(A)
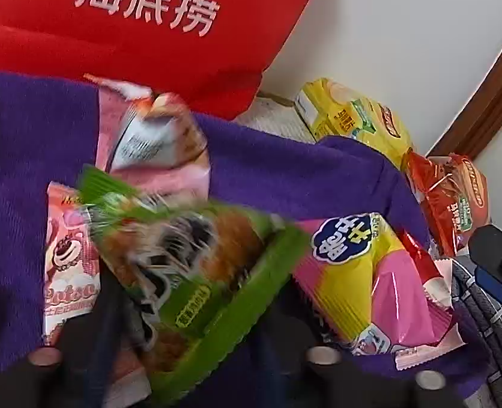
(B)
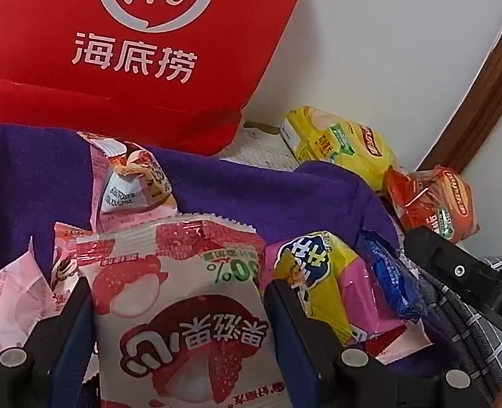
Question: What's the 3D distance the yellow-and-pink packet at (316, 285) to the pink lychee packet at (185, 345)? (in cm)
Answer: My estimate is 12.9 centimeters.

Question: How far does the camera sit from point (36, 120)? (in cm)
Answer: Roughly 26.0 centimeters.

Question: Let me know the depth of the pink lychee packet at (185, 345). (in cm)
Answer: Roughly 9.5 centimeters.

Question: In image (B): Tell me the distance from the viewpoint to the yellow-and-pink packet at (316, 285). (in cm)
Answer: Roughly 21.1 centimeters from the viewpoint.

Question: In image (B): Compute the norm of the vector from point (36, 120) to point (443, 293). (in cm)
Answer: It's about 40.0 centimeters.

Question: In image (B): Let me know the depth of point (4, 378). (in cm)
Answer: 5.8 centimeters.

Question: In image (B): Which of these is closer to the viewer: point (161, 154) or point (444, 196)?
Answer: Closer: point (161, 154)

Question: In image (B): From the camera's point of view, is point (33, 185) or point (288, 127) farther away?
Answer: The farther one is point (288, 127).

